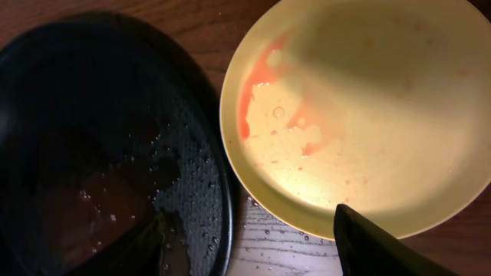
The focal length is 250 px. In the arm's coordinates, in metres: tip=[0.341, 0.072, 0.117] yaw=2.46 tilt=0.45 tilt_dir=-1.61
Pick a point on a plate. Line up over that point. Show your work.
Plate: pixel (360, 108)
Going straight down, the gripper lands at: (283, 168)
Gap right in the image: about 0.058 m
Gap up in the image: about 0.049 m
Image right, in the arm's axes = (cos(yaw), sin(yaw)) = (cos(2.46), sin(2.46)) = (-0.777, 0.630)
Image up, in the arm's axes = (-sin(yaw), cos(yaw)) = (-0.630, -0.777)
Move = gap right * image right + gap up * image up = 0.058 * (-0.777, 0.630) + 0.049 * (-0.630, -0.777) = (-0.076, -0.002) m
Target = tip + move = (0.341, 0.072) + (-0.076, -0.002) = (0.265, 0.070) m
Distance to move = sqrt((-0.076)^2 + (-0.002)^2) = 0.076 m
Lined up to begin with (within 0.02 m)? 0.076 >= 0.02, so no
